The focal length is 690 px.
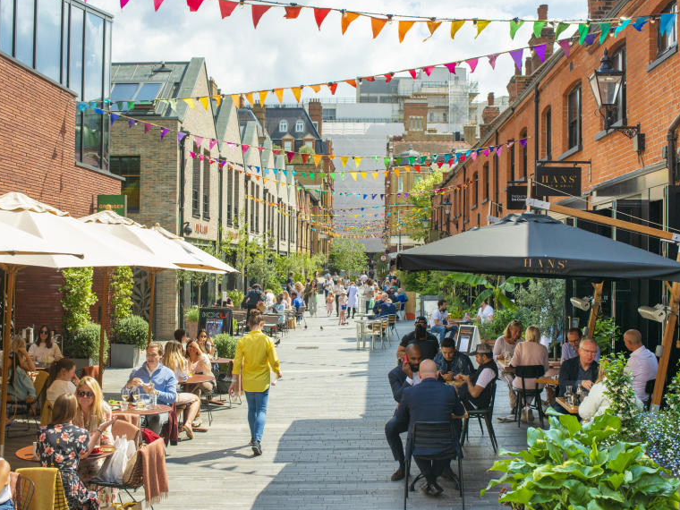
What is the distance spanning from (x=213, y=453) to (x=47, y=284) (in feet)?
29.7

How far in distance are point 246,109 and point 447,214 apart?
3292 centimetres

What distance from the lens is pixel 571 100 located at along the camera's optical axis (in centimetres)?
1537

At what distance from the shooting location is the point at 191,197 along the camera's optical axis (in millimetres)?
23264

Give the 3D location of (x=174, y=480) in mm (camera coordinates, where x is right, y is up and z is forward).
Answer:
(-1855, -2515, 7670)

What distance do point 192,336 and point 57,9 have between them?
9.64 meters

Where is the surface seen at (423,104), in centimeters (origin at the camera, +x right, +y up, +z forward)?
(907, 1636, 7531)

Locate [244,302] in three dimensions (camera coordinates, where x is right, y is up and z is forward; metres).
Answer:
(-3.08, -1.55, 22.26)

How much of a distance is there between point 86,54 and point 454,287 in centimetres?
1591

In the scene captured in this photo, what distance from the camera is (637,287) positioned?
37.1ft

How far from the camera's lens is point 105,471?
6.04 metres

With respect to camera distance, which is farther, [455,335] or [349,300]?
[349,300]

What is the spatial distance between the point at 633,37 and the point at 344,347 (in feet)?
41.3

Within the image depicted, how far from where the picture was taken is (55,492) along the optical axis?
17.1 feet

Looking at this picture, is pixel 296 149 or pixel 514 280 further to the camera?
pixel 296 149

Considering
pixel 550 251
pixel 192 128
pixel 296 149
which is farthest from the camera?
pixel 296 149

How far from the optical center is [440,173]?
47309mm

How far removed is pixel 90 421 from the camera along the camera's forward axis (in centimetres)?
662

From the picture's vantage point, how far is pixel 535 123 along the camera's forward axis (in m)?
17.8

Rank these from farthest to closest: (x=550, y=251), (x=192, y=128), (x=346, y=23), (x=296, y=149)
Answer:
1. (x=296, y=149)
2. (x=192, y=128)
3. (x=346, y=23)
4. (x=550, y=251)

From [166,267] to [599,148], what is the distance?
8.23 metres

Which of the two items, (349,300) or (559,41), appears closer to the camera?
(559,41)

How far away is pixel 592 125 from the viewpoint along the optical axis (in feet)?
44.0
